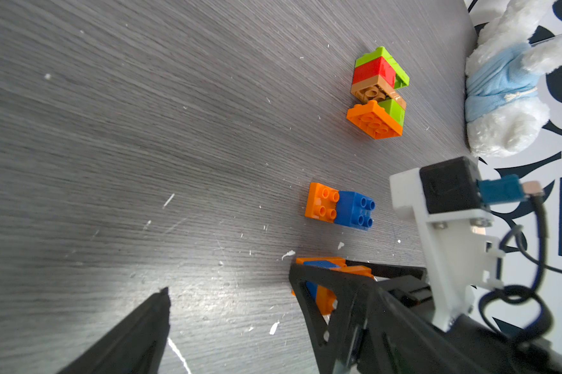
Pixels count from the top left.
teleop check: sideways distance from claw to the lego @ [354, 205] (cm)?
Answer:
8.4 right
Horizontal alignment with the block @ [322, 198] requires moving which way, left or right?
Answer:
right
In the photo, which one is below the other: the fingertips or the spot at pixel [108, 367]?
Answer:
the spot at pixel [108, 367]
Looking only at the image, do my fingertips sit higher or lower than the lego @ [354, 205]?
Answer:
lower
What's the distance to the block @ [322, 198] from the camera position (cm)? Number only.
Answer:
20.5
